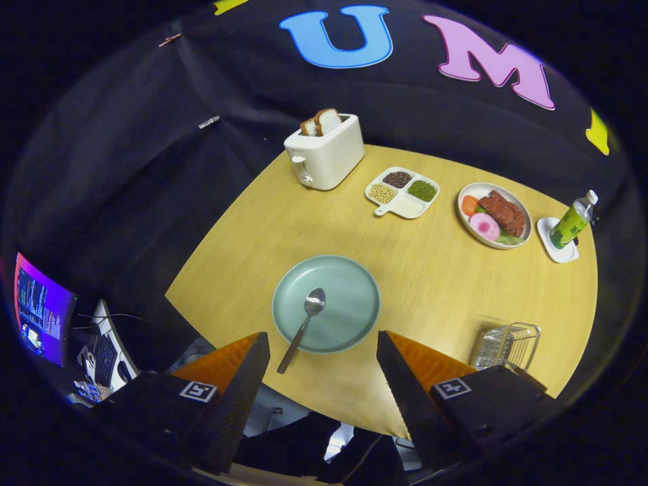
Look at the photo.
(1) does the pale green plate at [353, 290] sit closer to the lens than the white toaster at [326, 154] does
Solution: yes
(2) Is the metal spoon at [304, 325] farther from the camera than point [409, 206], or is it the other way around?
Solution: point [409, 206]
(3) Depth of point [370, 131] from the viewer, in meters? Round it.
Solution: 0.67 m
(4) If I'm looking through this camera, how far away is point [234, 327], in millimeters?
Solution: 414 mm
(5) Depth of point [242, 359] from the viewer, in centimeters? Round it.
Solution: 10 cm
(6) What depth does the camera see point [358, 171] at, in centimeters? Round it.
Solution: 64 cm
